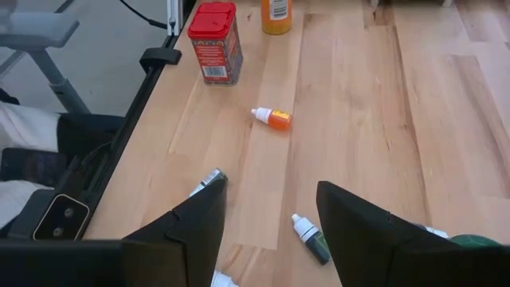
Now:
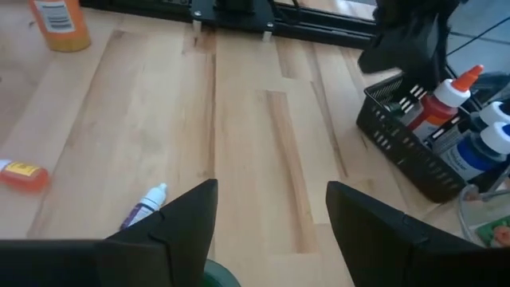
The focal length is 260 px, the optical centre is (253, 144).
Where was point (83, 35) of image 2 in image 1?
[290, 20]
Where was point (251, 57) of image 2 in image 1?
[432, 25]
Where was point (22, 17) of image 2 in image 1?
[243, 13]
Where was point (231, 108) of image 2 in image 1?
[419, 72]
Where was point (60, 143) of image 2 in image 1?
[291, 100]
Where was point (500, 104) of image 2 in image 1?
out of view
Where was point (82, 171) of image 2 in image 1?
[310, 120]
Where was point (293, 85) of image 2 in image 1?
[484, 48]
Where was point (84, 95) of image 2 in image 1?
[297, 66]
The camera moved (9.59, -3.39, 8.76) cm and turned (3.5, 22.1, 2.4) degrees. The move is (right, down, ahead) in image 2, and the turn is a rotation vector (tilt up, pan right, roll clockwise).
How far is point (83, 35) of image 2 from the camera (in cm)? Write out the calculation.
Match in image 1: (290, 20)
Lens distortion: small
Without the rotation = (290, 20) rotated by (-3.5, -22.1, -2.4) degrees = (184, 37)
Disparity in x = 184 - 83 = 101 px
Pixels from centre = 184 - 253 = -69 px
Depth = (focal length * move right - pixels from centre * move ahead) / disparity = (260 * 9.59 - (-69) * 8.76) / 101 = (2493.4 - (-604.44)) / 101 = 3097.84 / 101 = 30.7 cm
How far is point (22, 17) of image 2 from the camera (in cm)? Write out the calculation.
Match in image 1: (243, 13)
Lens distortion: small
Without the rotation = (243, 13) rotated by (-3.5, -22.1, -2.4) degrees = (132, 24)
Disparity in x = 132 - 22 = 110 px
Pixels from centre = 132 - 253 = -121 px
Depth = (focal length * move right - pixels from centre * move ahead) / disparity = (260 * 9.59 - (-121) * 8.76) / 110 = (2493.4 - (-1059.96)) / 110 = 3553.36 / 110 = 32.3 cm
